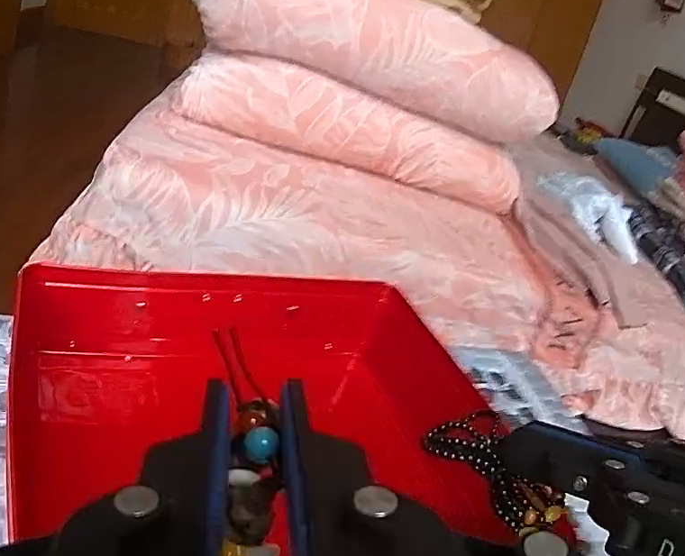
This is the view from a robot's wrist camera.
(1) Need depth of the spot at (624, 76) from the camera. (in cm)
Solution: around 280.2 centimetres
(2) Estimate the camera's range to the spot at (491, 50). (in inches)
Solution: around 35.0 inches
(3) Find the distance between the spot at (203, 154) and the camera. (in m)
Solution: around 0.797 metres
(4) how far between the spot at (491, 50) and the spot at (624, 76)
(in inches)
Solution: around 98.3 inches
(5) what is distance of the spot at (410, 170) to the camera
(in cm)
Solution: around 95.0 centimetres
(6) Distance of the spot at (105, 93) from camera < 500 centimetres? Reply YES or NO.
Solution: YES
